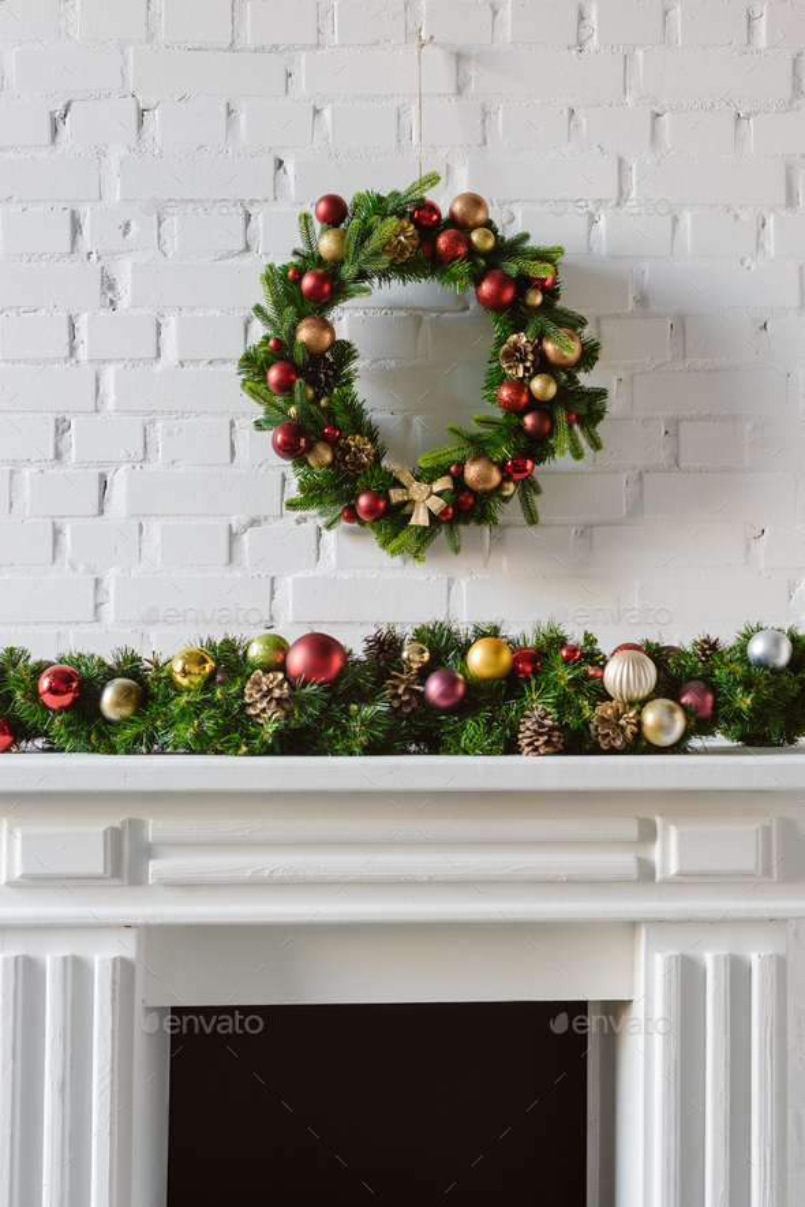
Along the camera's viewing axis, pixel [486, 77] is 6.1 ft out.
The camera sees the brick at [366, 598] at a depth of 6.0 ft.
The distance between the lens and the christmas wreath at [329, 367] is 5.7 ft.
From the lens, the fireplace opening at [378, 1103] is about 5.8 ft away.
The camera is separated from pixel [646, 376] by 6.1 ft.
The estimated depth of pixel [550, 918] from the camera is 4.7 ft.
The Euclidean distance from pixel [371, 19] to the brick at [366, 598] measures 3.0 ft.
